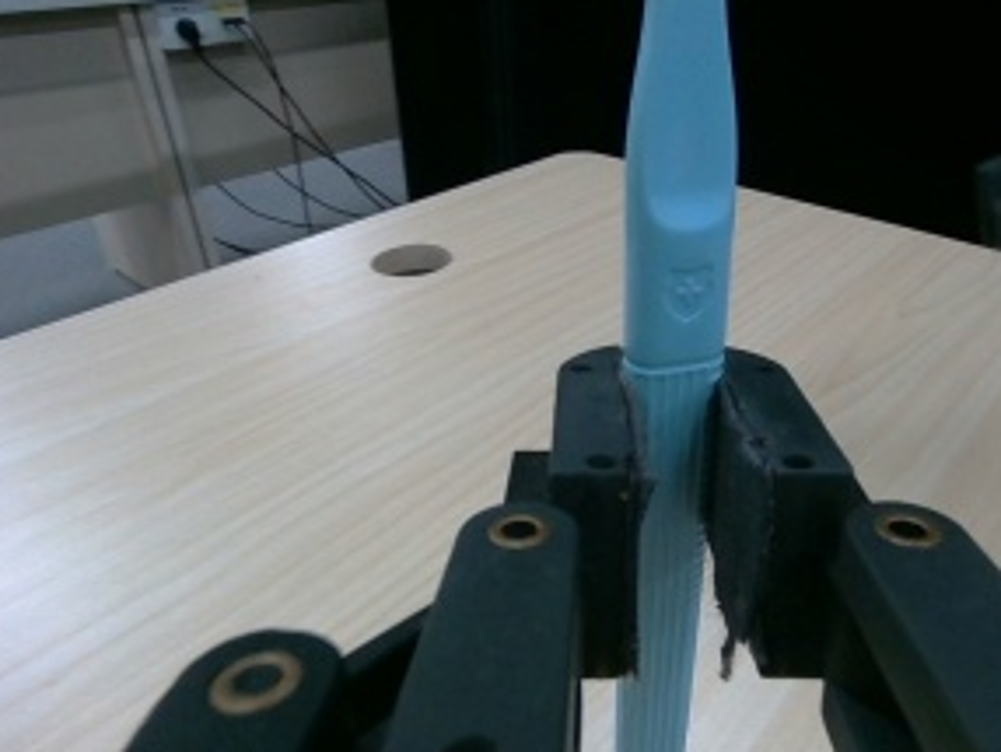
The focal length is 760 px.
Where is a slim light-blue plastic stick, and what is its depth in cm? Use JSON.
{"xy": [680, 131], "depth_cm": 7.1}
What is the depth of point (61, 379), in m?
0.355
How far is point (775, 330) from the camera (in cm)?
39.4
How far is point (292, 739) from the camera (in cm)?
5.1
